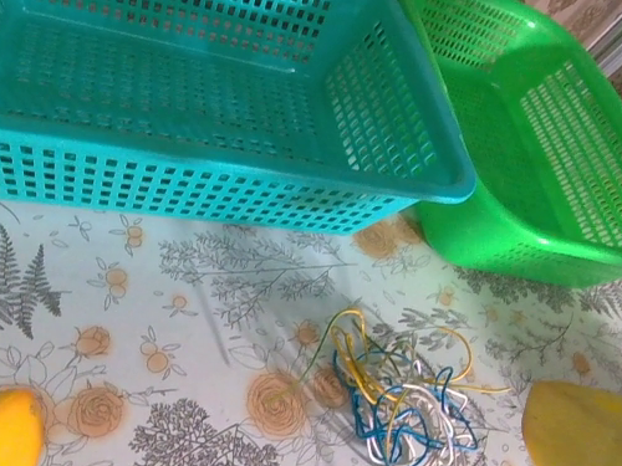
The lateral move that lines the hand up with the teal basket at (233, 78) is 3.9 centimeters left.
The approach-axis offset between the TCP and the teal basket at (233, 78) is 40.0 centimeters.
